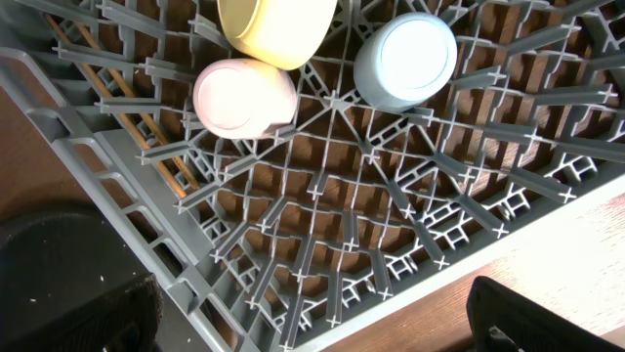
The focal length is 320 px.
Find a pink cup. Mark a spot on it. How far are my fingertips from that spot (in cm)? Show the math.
Where the fingertips would meet: at (309, 291), depth ≈ 9.5 cm
Pink cup: at (244, 95), depth ≈ 23.1 cm
Forward = object depth - fingertip depth = 23.1 - 9.5 = 13.6 cm
Right of the fingertips ≈ -4.7 cm
Down from the fingertips ≈ -9.3 cm
Straight-line distance = √(forward² + right² + down²) = √(13.6² + (-4.7)² + (-9.3)²) = 17.1 cm
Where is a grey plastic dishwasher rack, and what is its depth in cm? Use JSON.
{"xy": [391, 243], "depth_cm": 35.3}
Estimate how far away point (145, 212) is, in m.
0.306
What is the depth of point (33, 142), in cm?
38.1
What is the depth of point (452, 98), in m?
0.305
